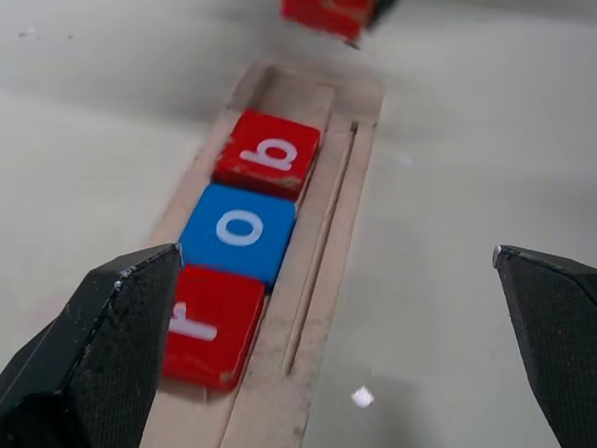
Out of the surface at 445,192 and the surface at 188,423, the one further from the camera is the surface at 445,192.
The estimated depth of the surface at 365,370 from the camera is 5 in.
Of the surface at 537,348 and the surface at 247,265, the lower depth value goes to the surface at 537,348.
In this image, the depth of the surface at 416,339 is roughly 5 in.
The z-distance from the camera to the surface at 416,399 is 5 in.
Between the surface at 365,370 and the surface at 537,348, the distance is 2 in.
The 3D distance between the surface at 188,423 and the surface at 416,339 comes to 3 in.
